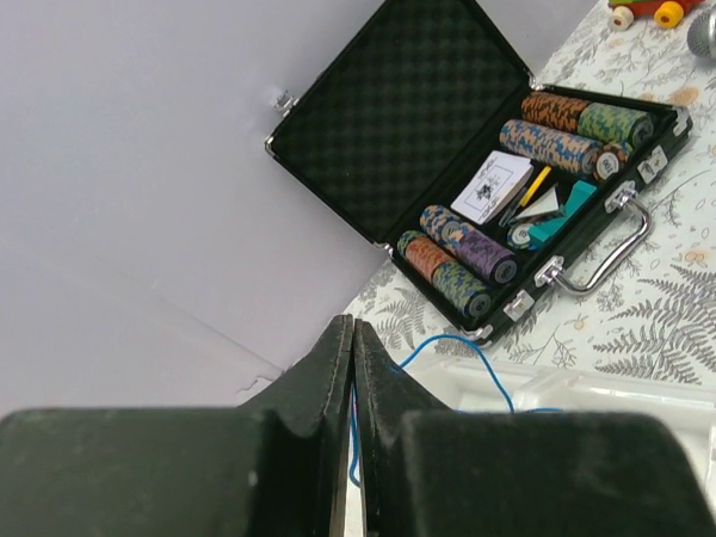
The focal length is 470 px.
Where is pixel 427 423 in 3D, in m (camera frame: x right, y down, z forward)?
(0.005, 0.011, 0.034)

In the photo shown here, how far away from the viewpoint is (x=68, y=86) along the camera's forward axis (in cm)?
47.9

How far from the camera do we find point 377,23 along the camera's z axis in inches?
21.32

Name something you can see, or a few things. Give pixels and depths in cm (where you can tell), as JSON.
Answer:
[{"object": "tray", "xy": [618, 394], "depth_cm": 33.1}, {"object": "thin blue cable", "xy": [446, 335]}]

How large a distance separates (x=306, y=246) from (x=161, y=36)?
297mm

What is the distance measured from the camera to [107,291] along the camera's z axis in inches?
22.13

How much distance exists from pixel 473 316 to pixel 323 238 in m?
0.259

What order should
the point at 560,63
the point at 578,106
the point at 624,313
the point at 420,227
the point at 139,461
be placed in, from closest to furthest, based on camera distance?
the point at 139,461, the point at 624,313, the point at 578,106, the point at 420,227, the point at 560,63

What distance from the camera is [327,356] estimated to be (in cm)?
10.7

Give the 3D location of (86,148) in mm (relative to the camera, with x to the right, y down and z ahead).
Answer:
(-294, -130, 503)

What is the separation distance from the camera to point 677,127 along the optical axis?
428mm

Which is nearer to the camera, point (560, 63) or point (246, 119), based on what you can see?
point (246, 119)

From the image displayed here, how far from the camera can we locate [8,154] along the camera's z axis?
1.568ft

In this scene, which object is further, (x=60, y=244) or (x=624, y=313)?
(x=60, y=244)

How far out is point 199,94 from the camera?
530 mm

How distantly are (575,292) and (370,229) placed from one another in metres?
0.278

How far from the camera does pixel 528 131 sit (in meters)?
0.547

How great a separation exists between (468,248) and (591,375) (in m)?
0.193
